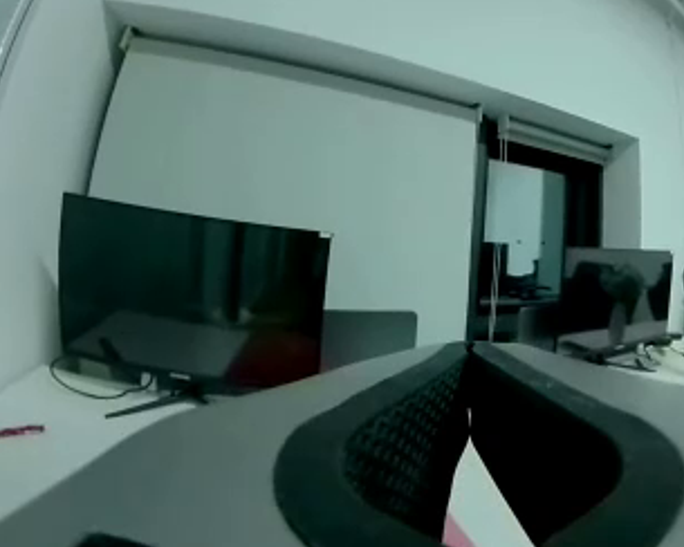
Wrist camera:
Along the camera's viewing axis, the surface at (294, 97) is 1.090 m out.
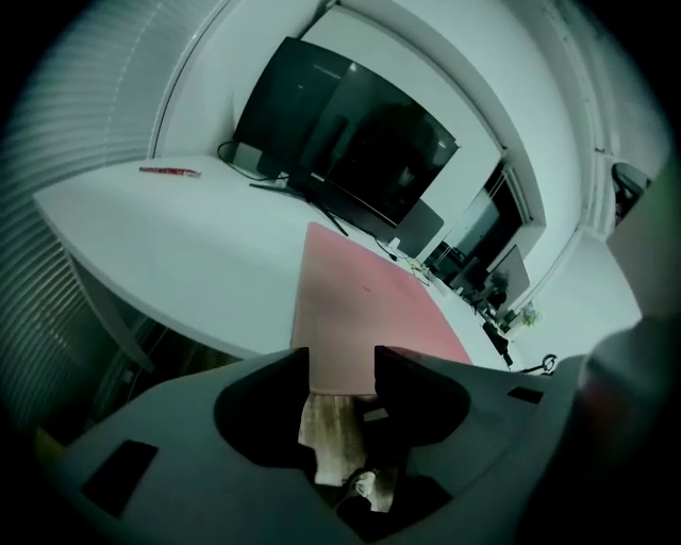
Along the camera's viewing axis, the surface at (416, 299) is 0.423 m out.
